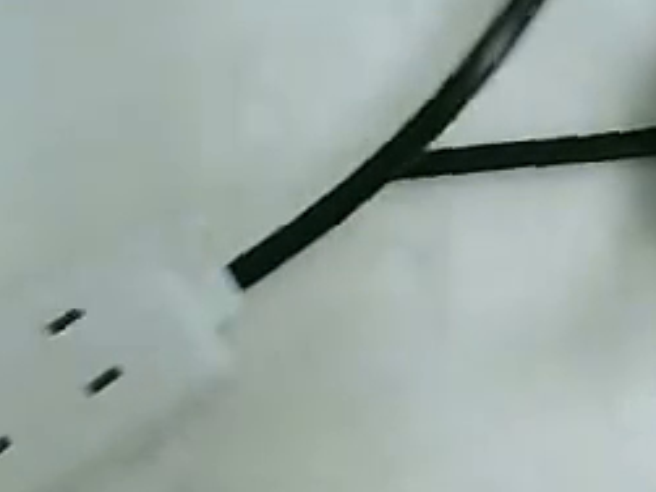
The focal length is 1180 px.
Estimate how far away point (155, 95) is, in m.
0.224
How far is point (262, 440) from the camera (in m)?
0.212
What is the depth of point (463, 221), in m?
0.212
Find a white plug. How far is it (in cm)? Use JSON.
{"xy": [53, 383], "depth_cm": 21.6}
